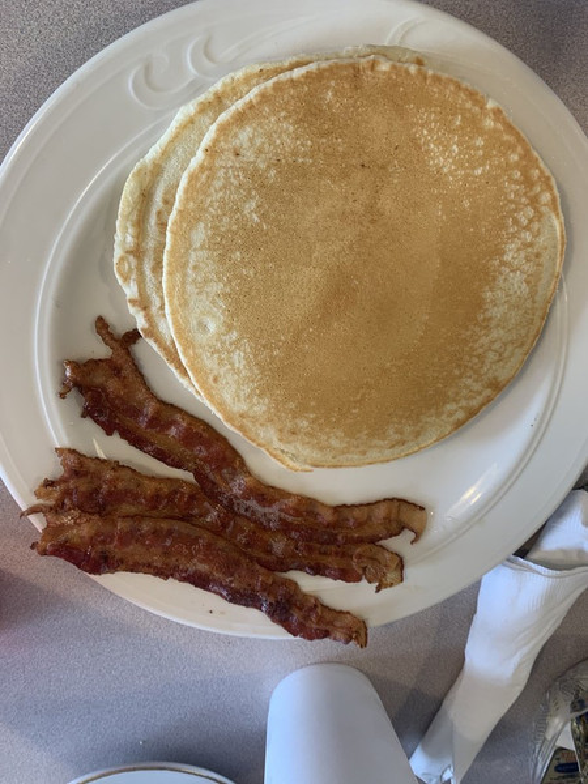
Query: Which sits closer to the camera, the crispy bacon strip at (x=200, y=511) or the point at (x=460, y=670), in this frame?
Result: The crispy bacon strip at (x=200, y=511), I think.
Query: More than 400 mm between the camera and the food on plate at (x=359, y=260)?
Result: Nope
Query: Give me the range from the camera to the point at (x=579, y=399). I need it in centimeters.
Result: It's about 38.6 cm away.
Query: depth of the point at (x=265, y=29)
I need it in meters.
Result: 0.356 m from the camera.
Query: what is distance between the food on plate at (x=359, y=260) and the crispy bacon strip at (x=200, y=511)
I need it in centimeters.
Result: It's about 13.4 cm.
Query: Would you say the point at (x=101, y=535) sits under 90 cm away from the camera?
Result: Yep
